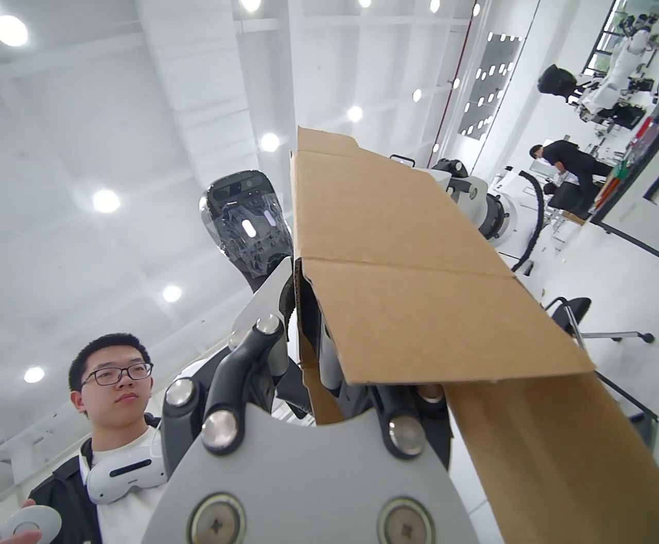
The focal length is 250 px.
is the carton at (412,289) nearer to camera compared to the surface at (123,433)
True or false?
true
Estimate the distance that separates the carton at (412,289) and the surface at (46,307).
20.0 feet
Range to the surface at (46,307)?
13.2 feet
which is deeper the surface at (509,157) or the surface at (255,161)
the surface at (509,157)
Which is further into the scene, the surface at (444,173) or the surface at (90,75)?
the surface at (90,75)
